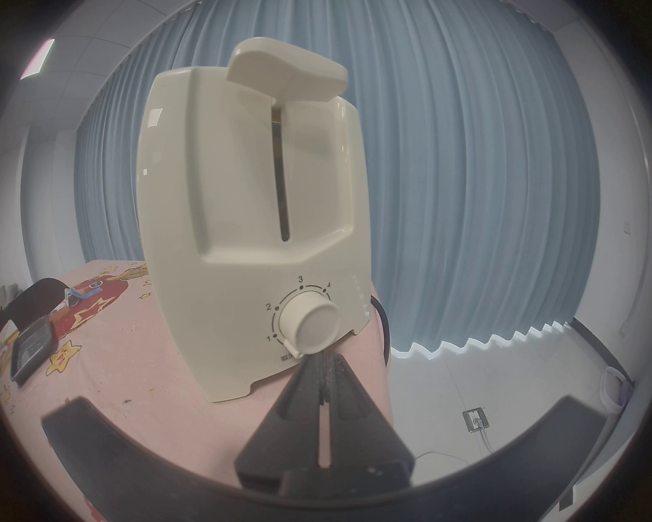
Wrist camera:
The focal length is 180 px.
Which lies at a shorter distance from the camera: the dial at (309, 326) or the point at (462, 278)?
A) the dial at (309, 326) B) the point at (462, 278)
A) the dial at (309, 326)
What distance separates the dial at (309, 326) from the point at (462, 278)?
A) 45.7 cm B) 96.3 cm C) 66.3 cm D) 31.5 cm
B) 96.3 cm
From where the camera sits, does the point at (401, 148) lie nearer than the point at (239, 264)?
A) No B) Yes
A) No
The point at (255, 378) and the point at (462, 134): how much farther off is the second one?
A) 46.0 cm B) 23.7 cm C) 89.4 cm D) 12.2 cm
A) 46.0 cm
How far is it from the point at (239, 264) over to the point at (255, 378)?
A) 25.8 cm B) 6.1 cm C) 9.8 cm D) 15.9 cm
B) 6.1 cm
